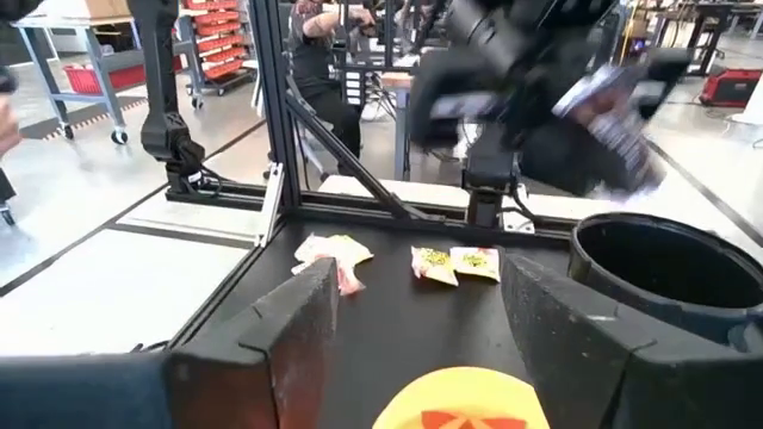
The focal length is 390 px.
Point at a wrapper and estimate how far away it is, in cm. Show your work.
Position in the image: (430, 261)
Endpoints: (411, 260), (453, 269)
Size in pixels = sqrt((453 - 411)^2 + (269 - 260)^2) = 43 px
Physical size: about 6.4 cm
Distance = focal length * physical size / size in pixels = 390 * 6.4 / 43 = 58.0 cm
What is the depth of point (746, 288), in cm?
38.8
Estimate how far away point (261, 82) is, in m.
0.614
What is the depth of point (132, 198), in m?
2.481
